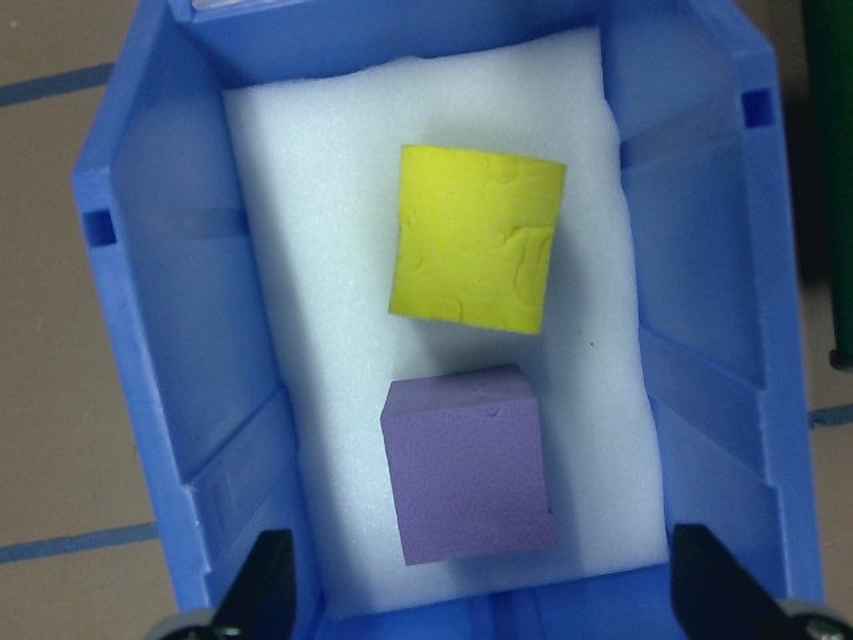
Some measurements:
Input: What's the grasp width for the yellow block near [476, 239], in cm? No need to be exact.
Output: Roughly 6 centimetres
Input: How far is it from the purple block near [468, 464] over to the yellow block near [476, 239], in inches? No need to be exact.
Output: Roughly 3 inches
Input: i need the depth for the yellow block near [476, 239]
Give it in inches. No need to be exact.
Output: Roughly 9 inches
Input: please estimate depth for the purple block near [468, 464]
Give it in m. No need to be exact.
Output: Roughly 0.24 metres
